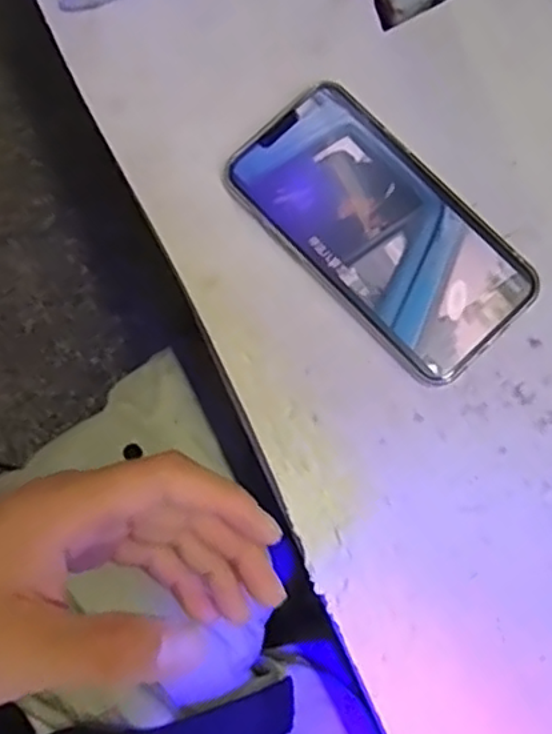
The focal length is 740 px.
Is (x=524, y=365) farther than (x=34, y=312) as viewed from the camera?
No

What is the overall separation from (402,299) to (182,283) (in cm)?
11.5

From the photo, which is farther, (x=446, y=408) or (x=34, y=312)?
(x=34, y=312)

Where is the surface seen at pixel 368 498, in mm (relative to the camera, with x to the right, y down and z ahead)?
(48, 65, 365)

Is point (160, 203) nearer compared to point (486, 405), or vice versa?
point (486, 405)

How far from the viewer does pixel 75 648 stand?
263mm

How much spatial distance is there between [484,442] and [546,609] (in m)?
0.084

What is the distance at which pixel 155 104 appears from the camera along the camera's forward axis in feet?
1.348

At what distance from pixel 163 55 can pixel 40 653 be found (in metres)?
0.310

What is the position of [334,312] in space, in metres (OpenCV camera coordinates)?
(0.032, -0.029, 0.382)

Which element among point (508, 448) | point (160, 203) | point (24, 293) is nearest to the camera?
point (508, 448)

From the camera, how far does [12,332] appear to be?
1177mm

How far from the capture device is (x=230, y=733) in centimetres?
43.7

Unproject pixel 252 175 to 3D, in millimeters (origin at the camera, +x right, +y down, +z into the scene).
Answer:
(-10, -100, 388)

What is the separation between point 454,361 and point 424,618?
0.126 metres

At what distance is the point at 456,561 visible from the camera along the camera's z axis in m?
0.356

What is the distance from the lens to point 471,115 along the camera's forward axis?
387 mm

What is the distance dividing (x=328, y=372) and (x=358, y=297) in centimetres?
4.1

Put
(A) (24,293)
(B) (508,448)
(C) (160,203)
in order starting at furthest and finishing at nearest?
(A) (24,293)
(C) (160,203)
(B) (508,448)

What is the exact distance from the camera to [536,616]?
1.137 ft

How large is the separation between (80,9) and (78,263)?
807mm

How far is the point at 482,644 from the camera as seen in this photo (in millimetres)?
349

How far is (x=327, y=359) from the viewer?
1.252ft
